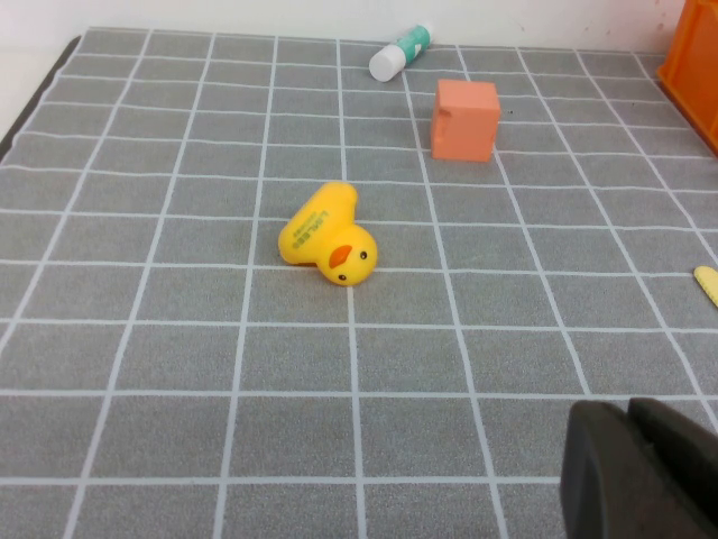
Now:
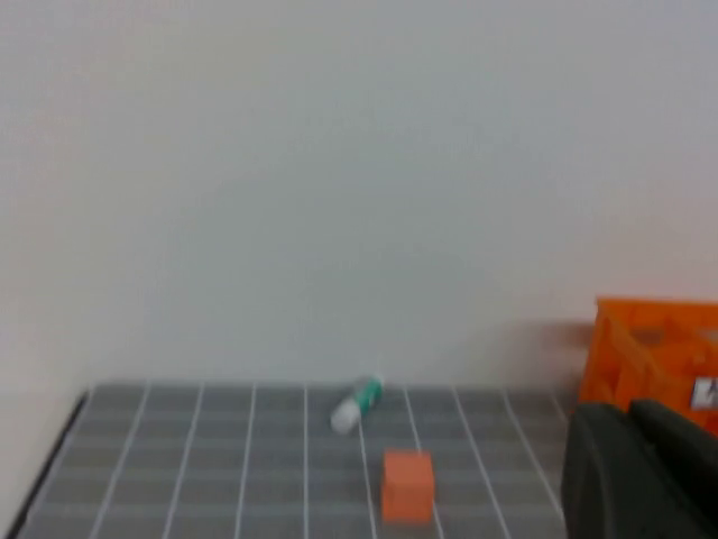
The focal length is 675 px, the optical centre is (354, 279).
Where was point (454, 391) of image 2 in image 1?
[517, 49]
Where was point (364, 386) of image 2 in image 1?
[408, 34]
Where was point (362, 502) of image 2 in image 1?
[409, 142]
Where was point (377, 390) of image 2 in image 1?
[424, 38]
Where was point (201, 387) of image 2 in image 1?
[213, 37]
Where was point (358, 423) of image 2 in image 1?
[402, 70]
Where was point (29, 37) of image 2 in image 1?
out of view
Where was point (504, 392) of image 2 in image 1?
[577, 53]
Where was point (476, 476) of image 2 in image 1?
[544, 123]
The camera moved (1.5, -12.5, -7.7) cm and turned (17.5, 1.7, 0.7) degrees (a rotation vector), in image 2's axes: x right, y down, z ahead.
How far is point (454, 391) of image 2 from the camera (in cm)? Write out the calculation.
Same point in image 1: (517, 49)
Lens distortion: small
With the camera's turn undone = (517, 49) rotated by (-17.5, -1.7, -0.7) degrees = (486, 263)
Shift in y = 263 − 391 = -128 px
Pixels from centre = 263 − 279 = -16 px
Depth = (focal length × move down − pixels from centre × move ahead) / shift = (675 × (-12.5) − (-16) × (-7.7)) / (-128) = (-8437.5 − 123.2) / (-128) = -8560.7 / (-128) = 66.9 cm
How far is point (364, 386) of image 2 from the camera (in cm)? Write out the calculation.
Same point in image 1: (408, 34)
Lens distortion: small
With the camera's turn undone = (408, 34) rotated by (-17.5, -1.7, -0.7) degrees = (384, 250)
Shift in y = 250 − 386 = -136 px
Pixels from centre = 250 − 279 = -29 px
Depth = (focal length × move down − pixels from centre × move ahead) / shift = (675 × (-12.5) − (-29) × (-7.7)) / (-136) = (-8437.5 − 223.3) / (-136) = -8660.8 / (-136) = 63.7 cm
